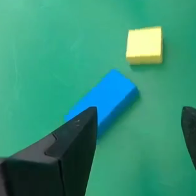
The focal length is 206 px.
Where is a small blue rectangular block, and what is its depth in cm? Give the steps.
Position in the image: (102, 102)
Edge pixels: (89, 91), (116, 118)
Apparent size = sqrt((116 - 89)**2 + (118 - 91)**2) = 38 px
Physical size ~ 3.2 cm
Distance = focal length * physical size / apparent size = 206 * 3.2 / 38 = 17.3 cm
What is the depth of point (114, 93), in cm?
16.7
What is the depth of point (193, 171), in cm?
14.0
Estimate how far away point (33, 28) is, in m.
0.26
